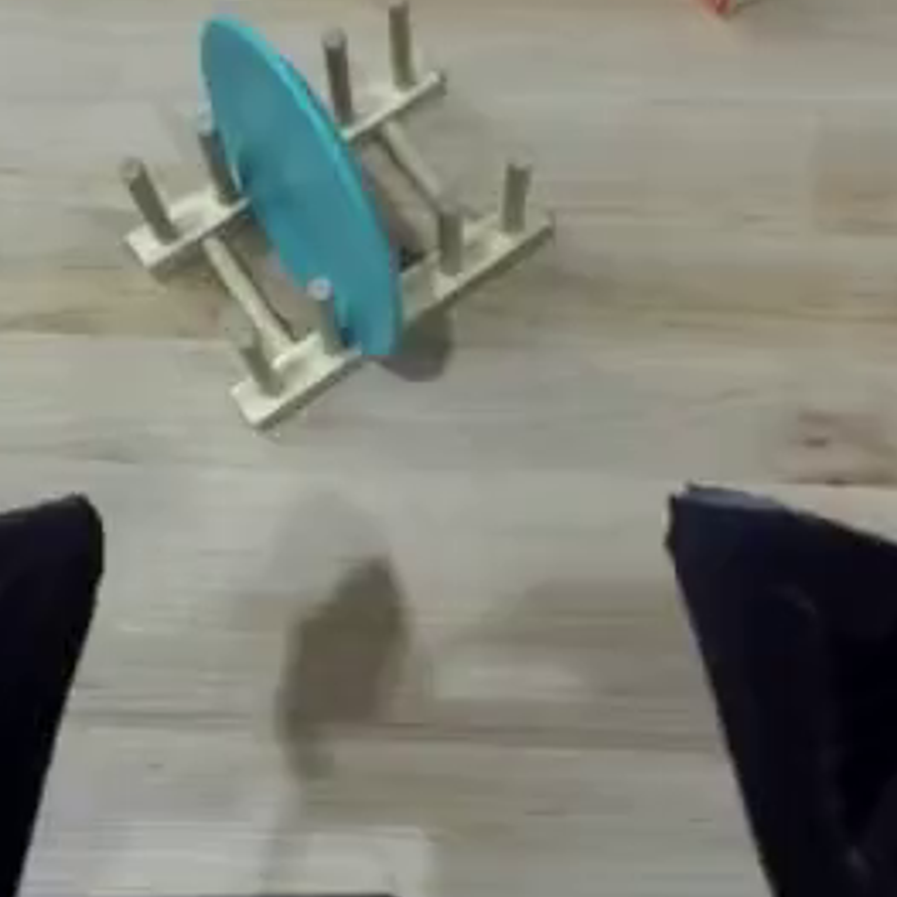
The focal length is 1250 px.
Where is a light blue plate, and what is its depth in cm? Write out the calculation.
Location: (298, 172)
Edges: (216, 17), (391, 352)
Span in the image = √((391 − 216)² + (352 − 17)²) = 378 px
Actual span ≈ 11.0 cm
Distance = focal length × actual span ÷ span in the image = 1250 × 11.0 ÷ 378 = 36.4 cm
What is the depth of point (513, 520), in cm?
43.2
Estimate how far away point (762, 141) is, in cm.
45.7
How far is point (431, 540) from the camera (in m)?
0.431
